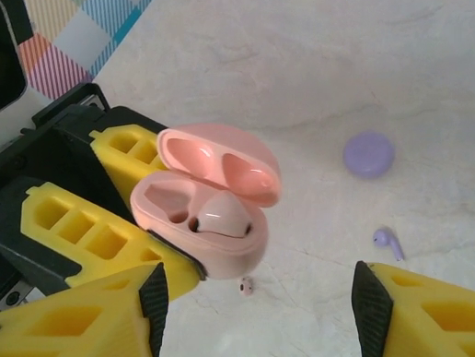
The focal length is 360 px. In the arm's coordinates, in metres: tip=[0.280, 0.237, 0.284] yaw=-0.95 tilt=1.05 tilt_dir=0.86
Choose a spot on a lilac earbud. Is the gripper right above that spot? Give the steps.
Lilac earbud: at (383, 237)
Spot straight below the gripper: (383, 336)
Offset right in the picture ≈ 0.016 m
Offset up in the picture ≈ 0.081 m
Picture right, in the arm's axes = (cos(yaw), sin(yaw)) = (cos(-0.95), sin(-0.95)) = (0.582, -0.813)
Picture up, in the arm's axes = (-sin(yaw), cos(yaw)) = (0.813, 0.582)
Move = offset right * picture right + offset up * picture up = 0.016 * (0.582, -0.813) + 0.081 * (0.813, 0.582) = (0.075, 0.034) m
Target = tip + move = (0.280, 0.237) + (0.075, 0.034) = (0.355, 0.271) m
Length of the move = sqrt(0.075^2 + 0.034^2) = 0.082 m
Lined up (within 0.02 m)? 0.082 >= 0.02, so no
